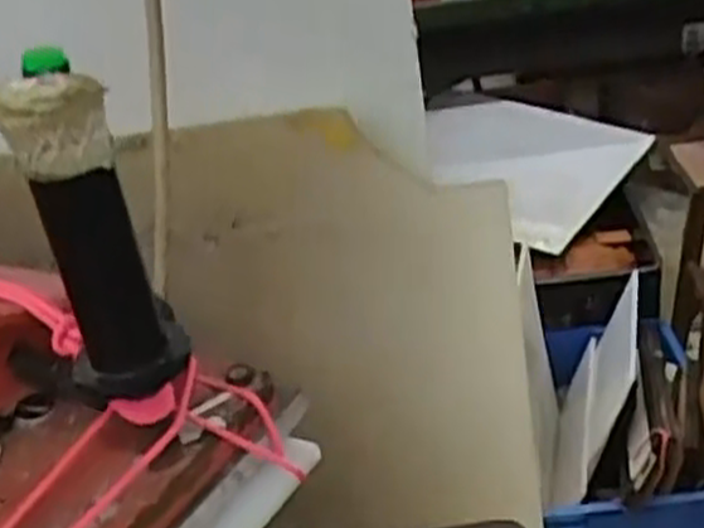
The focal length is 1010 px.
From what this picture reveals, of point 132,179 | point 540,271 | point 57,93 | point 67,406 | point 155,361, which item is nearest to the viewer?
point 57,93

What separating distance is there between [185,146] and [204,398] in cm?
21.9

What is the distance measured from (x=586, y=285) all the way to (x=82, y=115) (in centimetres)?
193.0

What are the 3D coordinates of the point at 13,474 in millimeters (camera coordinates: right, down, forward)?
(-142, 88, 429)

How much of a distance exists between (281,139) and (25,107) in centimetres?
30.4

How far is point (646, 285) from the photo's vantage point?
228.8cm

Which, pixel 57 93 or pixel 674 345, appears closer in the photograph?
pixel 57 93

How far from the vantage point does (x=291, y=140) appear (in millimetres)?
647

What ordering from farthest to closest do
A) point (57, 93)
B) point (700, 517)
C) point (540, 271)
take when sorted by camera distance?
point (540, 271), point (700, 517), point (57, 93)

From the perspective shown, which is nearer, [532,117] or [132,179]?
[132,179]

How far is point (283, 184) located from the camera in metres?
0.680

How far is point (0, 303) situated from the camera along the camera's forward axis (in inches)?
17.94

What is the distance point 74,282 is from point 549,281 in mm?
1872

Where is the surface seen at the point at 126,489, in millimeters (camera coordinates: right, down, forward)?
(-96, 96, 434)

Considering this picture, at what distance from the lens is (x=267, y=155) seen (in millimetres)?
659

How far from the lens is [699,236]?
7.767 feet

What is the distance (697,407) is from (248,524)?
5.322 ft

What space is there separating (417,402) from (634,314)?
1.293 m

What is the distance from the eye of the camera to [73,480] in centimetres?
43.2

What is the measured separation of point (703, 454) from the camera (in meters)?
1.724

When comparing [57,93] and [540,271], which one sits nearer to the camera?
[57,93]

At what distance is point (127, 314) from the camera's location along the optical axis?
1.347 feet

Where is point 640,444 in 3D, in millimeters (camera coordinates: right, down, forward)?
(490, 306, 1702)
